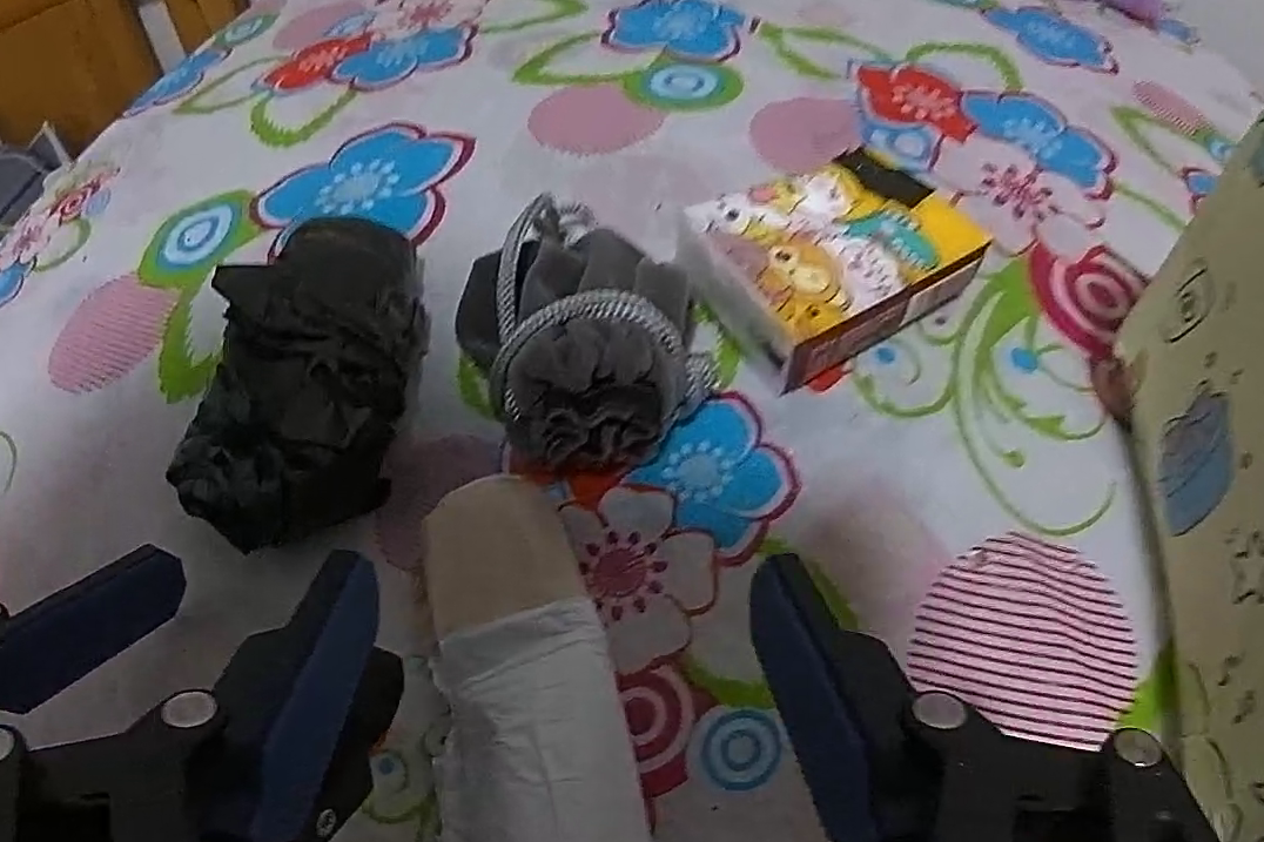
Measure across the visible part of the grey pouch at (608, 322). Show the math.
Physical size ≈ 4.9 cm
Opposite edges: (486, 373), (686, 290)
Size in pixels = √((686 − 486)² + (373 − 290)²) = 217 px
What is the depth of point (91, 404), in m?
0.20
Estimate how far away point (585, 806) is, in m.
0.10
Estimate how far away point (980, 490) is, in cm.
14.9
